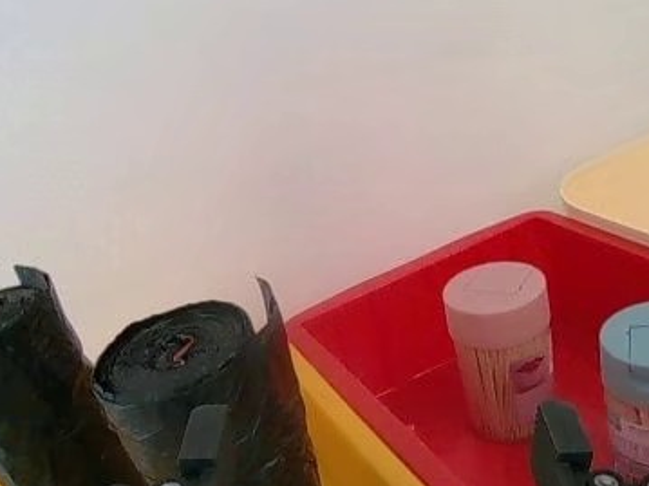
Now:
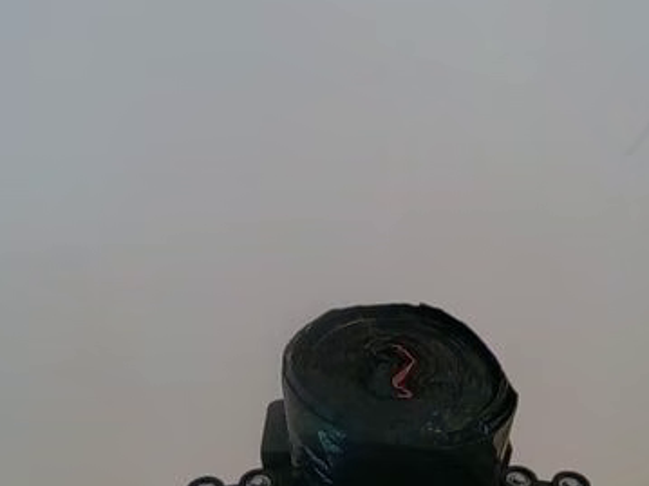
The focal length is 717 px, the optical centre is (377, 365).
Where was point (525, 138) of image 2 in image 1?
out of view
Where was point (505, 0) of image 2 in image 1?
out of view
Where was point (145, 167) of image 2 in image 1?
out of view
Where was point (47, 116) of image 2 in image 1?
out of view
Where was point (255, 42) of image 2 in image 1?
out of view
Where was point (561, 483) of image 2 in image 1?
on the gripper
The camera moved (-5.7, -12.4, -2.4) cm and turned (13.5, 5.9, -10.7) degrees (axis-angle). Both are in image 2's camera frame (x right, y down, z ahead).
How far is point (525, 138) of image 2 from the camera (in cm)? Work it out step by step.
In image 1: out of view, so can't triangulate
Depth by eye: about 47.0 cm
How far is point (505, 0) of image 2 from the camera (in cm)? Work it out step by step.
In image 1: out of view, so can't triangulate
Depth by eye: about 43.6 cm
